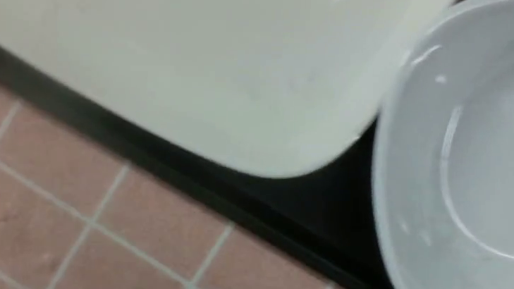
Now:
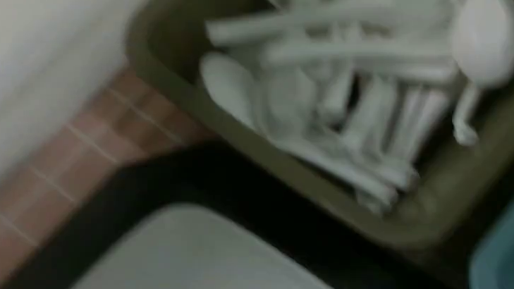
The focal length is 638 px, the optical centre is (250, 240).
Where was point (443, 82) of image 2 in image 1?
out of view
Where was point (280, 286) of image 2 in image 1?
out of view
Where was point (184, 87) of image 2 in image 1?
out of view
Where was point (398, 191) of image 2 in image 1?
out of view
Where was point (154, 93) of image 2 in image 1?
out of view
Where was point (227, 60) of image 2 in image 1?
out of view
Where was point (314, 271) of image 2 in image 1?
out of view
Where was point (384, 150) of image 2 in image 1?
out of view
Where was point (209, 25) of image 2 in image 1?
out of view
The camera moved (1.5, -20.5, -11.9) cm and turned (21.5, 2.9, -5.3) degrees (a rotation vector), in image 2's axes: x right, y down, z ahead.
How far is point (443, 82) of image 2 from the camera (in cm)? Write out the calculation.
Same point in image 1: out of view, so can't triangulate
Depth by eye ~ 39.0 cm
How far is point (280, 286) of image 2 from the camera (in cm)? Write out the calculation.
Same point in image 1: out of view, so can't triangulate
Depth by eye ~ 40.7 cm
